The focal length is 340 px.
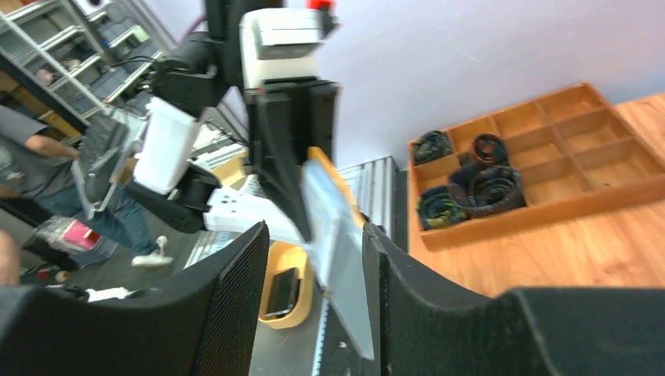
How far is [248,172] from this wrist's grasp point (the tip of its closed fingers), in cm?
18.7

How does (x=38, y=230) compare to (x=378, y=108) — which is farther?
(x=38, y=230)

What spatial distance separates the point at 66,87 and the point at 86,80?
0.205 meters

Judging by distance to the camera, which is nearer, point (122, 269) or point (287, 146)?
point (287, 146)

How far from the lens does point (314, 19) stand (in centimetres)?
23.0

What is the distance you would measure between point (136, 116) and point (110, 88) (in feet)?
12.616

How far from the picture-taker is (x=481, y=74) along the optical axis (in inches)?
25.38

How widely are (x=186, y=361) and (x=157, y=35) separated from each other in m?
0.738

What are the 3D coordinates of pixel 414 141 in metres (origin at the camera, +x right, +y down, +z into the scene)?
(0.184, -0.097, 0.729)

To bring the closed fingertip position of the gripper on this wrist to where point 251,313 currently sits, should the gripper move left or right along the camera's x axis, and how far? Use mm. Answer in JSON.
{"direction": "left", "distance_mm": 21}

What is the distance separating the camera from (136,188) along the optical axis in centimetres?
48.0

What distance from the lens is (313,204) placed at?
26.9cm

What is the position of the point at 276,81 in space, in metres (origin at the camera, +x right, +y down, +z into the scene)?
(-0.042, -0.083, 0.268)

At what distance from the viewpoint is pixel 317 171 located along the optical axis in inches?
10.45

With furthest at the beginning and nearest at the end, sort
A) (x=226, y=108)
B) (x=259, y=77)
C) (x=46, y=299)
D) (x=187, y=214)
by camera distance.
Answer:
(x=226, y=108) > (x=187, y=214) > (x=259, y=77) > (x=46, y=299)

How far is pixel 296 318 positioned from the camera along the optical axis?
59.8 centimetres

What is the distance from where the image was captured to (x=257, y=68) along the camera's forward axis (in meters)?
0.261

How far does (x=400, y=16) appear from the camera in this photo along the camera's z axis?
59.4cm

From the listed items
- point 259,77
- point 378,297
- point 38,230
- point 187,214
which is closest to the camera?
point 378,297

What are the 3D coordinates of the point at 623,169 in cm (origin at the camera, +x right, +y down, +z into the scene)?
(45.8, -2.6, 51.9)

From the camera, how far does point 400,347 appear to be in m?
0.075

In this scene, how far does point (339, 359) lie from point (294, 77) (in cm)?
44.9

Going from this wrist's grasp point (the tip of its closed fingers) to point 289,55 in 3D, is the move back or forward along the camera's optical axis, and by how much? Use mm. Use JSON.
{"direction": "forward", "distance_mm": 107}

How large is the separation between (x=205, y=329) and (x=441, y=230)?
0.525 metres

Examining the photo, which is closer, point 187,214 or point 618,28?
point 187,214

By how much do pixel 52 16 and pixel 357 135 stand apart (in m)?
4.268

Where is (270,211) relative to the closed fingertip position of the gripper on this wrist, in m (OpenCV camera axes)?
(-0.088, 0.020, 0.385)
